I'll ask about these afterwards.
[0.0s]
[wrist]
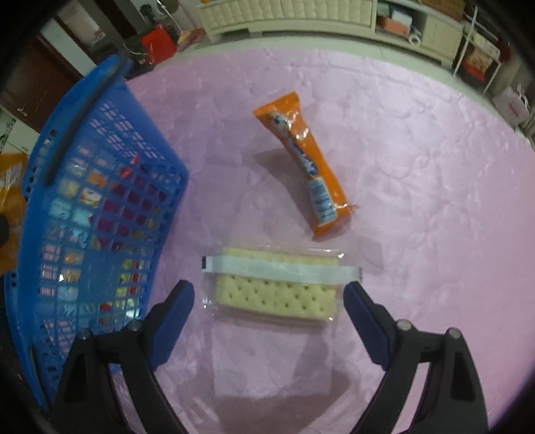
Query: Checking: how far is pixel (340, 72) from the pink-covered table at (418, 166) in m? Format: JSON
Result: {"estimate_m": 0.160}
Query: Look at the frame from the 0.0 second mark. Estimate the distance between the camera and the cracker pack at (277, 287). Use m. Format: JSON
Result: {"estimate_m": 0.128}
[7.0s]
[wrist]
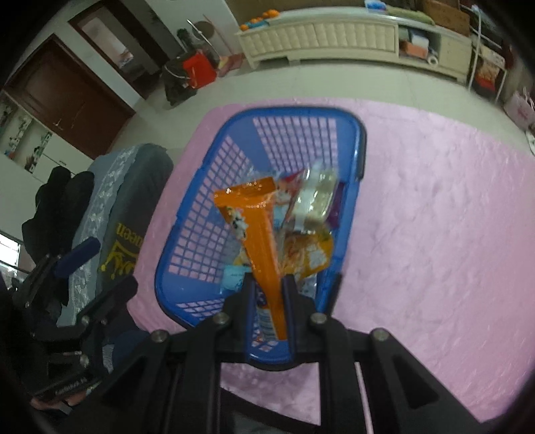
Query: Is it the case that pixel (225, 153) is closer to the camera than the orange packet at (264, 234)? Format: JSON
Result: {"estimate": false}
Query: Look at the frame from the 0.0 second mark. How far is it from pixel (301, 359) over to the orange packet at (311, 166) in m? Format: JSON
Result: {"estimate_m": 0.136}
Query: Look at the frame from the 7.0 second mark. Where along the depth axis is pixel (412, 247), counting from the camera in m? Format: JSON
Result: {"estimate_m": 0.224}
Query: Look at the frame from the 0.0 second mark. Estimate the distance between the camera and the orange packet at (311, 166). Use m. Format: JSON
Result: {"estimate_m": 0.131}
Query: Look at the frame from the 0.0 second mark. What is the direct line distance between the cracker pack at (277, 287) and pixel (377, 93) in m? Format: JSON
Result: {"estimate_m": 0.229}
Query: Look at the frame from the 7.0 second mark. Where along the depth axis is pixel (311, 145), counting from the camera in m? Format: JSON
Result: {"estimate_m": 0.248}
